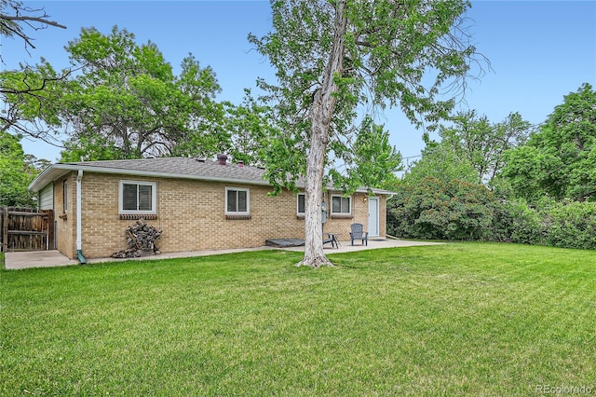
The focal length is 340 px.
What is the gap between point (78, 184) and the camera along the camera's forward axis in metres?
9.08

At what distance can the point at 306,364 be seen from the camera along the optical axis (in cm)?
301

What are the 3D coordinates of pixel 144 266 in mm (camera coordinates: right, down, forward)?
(-3697, 1652, 8109)

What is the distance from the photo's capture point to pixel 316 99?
9695 millimetres

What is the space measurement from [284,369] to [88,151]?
22690 mm

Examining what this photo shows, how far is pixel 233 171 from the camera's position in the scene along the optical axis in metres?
13.3

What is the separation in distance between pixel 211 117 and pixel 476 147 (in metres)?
26.5

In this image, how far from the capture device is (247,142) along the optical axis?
88.4ft

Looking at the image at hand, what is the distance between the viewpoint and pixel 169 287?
5984mm

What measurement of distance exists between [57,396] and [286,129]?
8905 millimetres

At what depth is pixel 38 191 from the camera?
53.7 feet

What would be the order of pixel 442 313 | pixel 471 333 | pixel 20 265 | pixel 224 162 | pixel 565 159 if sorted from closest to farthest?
pixel 471 333
pixel 442 313
pixel 20 265
pixel 224 162
pixel 565 159

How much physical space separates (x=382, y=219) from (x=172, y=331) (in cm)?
1610

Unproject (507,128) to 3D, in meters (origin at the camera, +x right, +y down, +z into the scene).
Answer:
(20.67, -6.95, 33.22)

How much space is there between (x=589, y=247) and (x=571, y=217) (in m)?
1.40

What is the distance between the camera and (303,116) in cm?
1071

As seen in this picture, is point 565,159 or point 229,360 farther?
point 565,159

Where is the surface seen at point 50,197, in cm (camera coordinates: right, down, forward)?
(-959, -5, 1304)

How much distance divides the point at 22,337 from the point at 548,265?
1122 cm

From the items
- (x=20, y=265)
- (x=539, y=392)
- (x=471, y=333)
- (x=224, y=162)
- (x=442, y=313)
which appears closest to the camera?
(x=539, y=392)

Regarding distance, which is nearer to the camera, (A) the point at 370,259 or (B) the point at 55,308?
(B) the point at 55,308

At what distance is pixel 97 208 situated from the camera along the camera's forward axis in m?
9.49

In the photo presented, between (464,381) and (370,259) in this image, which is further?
(370,259)
